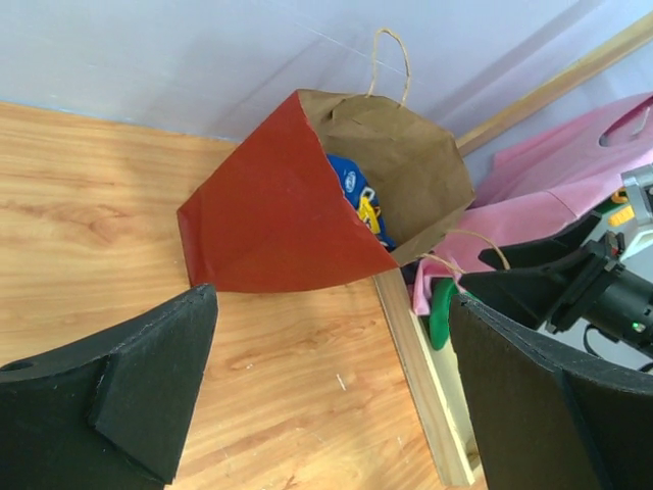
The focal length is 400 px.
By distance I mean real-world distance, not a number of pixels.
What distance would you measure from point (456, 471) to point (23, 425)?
71.1 cm

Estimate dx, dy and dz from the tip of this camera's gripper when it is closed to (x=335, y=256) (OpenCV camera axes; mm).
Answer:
(3, -10, 263)

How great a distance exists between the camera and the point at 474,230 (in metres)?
0.552

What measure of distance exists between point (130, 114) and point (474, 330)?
1.786 feet

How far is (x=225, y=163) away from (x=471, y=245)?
345mm

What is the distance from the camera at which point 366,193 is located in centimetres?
62.2

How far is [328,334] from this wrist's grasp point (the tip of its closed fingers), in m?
0.487

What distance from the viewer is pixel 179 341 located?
115 millimetres

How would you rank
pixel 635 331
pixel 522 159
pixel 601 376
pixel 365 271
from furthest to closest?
pixel 522 159 > pixel 365 271 > pixel 635 331 > pixel 601 376

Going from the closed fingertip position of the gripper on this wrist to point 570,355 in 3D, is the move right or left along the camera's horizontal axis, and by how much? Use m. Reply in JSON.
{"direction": "right", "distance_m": 0.054}

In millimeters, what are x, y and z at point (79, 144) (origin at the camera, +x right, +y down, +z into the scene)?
(-308, -127, 479)

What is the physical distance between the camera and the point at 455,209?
55.7cm

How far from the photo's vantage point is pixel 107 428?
0.079 m

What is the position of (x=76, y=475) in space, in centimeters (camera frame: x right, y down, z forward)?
(-4.8, 4.3, 7.4)

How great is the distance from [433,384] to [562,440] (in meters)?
0.631

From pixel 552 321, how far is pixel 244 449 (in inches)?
14.35

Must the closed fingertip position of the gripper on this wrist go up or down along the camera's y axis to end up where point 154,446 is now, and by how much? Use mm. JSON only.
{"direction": "down", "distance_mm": 32}

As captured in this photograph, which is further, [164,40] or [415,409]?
[415,409]

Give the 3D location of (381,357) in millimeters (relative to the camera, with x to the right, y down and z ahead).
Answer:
(82, 186, 681)

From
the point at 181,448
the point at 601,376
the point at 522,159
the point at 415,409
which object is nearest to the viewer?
the point at 601,376

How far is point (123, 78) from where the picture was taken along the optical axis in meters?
0.464

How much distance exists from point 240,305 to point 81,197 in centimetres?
23.1

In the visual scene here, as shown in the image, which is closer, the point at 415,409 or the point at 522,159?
the point at 415,409

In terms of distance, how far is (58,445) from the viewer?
6.7 cm

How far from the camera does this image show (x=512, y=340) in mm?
97

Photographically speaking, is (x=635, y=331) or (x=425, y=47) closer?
(x=635, y=331)

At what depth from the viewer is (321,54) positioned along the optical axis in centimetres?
52.6
